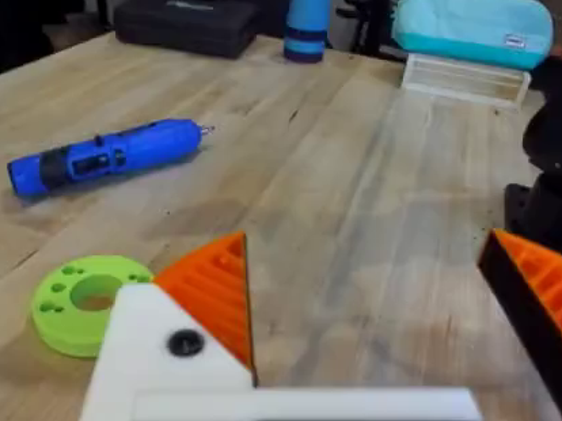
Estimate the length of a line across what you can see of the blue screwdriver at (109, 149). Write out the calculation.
True size ≈ 3.9 cm
Opposite edges: (106, 135), (116, 173)
Size in the image = √((116 - 106)² + (173 - 135)²) = 39 px
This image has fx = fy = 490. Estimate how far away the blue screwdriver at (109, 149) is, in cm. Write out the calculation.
Depth = focal length × true size / size in the image = 490 × 3.9 / 39 = 49.0 cm
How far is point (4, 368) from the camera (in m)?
0.327
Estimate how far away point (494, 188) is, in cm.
58.0
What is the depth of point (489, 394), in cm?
34.2
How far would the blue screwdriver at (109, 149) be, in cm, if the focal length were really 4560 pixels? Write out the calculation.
Depth = focal length × true size / size in the image = 4560 × 3.9 / 39 = 456.0 cm
